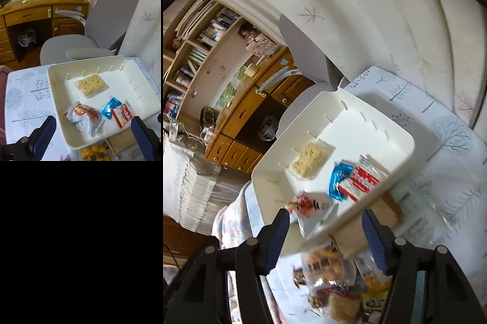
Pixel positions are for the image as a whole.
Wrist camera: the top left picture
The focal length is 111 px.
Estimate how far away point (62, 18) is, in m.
0.88
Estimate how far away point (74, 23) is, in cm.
97.1
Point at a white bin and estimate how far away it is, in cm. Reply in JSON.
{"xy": [149, 90], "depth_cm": 35.1}
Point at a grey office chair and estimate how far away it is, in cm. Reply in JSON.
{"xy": [93, 38], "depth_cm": 82.7}
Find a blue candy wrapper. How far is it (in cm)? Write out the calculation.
Location: (109, 108)
Edges: (104, 116), (116, 98)
Size in pixels = √((116 - 104)² + (116 - 98)²) = 22 px
Actual size ≈ 7.1 cm
Distance from the camera = focal length × actual size / size in pixels = 111 × 7.1 / 22 = 35.8 cm
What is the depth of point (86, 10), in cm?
86.6
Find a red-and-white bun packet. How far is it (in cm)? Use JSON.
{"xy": [83, 116], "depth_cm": 28.0}
